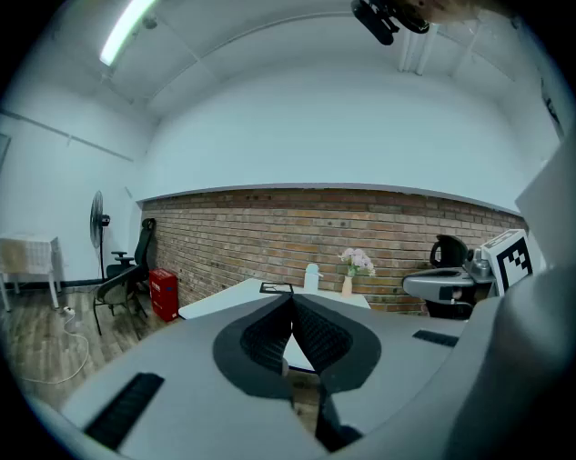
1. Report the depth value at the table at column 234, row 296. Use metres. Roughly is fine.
Approximately 0.65 metres
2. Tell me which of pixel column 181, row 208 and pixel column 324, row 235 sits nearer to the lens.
Pixel column 324, row 235
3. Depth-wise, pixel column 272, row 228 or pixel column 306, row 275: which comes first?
Pixel column 306, row 275
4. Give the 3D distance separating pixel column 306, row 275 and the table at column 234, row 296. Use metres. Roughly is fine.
Approximately 0.42 metres
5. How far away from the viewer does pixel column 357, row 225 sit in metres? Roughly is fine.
Approximately 0.82 metres
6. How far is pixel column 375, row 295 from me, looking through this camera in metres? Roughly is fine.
Approximately 0.74 metres
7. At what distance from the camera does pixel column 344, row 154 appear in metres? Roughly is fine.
Approximately 0.71 metres
